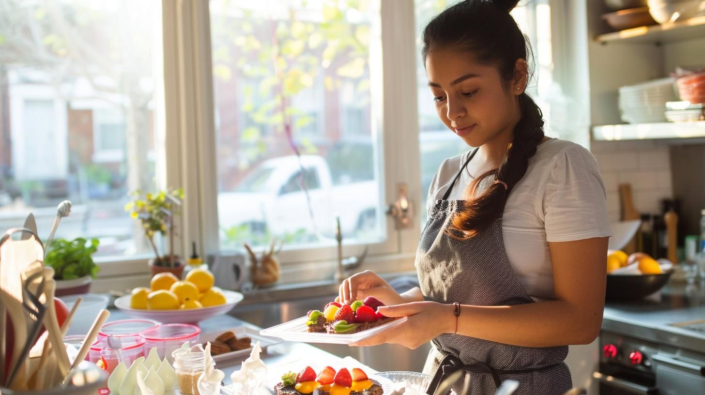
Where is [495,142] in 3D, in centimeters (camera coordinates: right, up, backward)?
(32, 12, -157)

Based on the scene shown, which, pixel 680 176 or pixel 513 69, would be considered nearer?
pixel 513 69

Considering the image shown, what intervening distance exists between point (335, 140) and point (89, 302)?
51.7 inches

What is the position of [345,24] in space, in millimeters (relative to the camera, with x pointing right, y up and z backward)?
(-27, 724, -2961)

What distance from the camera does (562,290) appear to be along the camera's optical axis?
136 centimetres

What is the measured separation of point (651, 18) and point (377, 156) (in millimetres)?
1277

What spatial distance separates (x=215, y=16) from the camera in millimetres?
2695

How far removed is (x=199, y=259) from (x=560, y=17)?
2014mm

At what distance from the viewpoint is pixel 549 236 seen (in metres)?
1.37

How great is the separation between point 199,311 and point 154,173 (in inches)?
32.9

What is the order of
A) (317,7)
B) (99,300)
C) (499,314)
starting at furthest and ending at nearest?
(317,7), (99,300), (499,314)

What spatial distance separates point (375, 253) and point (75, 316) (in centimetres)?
142

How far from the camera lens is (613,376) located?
2.39 meters

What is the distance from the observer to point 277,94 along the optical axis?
2.85 m

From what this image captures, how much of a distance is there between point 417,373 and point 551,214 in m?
0.40

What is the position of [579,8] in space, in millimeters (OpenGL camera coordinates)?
(1018, 844, -3170)

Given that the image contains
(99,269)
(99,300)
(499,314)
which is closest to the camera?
(499,314)

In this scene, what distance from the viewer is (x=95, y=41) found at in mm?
2557

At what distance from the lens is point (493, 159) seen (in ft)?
5.19

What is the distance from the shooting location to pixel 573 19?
3234mm

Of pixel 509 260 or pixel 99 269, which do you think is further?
pixel 99 269

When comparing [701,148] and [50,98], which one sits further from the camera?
[701,148]

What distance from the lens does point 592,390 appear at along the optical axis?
250 cm
